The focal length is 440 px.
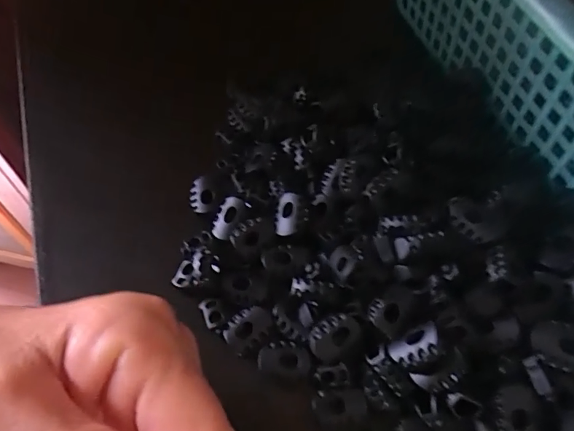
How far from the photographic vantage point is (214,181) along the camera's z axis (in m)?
0.236

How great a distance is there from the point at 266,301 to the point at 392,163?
8.6 cm

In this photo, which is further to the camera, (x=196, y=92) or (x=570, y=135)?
(x=196, y=92)

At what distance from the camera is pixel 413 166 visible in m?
0.206

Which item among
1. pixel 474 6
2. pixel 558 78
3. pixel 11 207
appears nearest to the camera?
pixel 558 78

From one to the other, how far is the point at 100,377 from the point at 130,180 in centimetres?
50.4

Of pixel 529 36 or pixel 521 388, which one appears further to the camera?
pixel 529 36

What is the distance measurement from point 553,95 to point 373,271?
11.1 centimetres

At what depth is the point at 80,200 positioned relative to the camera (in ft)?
2.015

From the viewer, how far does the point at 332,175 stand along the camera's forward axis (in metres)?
0.211

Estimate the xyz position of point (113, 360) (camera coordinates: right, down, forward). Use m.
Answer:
(-0.047, 0.039, 0.120)

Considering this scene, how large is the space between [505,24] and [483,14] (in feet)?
0.059

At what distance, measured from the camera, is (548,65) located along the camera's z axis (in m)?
0.191

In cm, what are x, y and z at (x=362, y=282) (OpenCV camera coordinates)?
(3.1, 2.8, 18.2)

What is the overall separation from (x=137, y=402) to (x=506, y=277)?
136mm

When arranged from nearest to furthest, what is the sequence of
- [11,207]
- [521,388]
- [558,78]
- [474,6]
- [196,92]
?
[521,388]
[558,78]
[474,6]
[196,92]
[11,207]

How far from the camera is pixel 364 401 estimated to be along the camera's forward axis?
0.179m

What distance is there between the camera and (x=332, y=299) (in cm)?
18.7

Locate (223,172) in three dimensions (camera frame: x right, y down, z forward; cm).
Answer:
(-3.3, -2.3, 23.4)

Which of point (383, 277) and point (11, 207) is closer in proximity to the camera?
point (383, 277)

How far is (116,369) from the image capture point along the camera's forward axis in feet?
0.392

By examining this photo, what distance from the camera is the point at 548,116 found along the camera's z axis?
202 millimetres

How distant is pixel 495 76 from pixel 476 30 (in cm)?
2.6
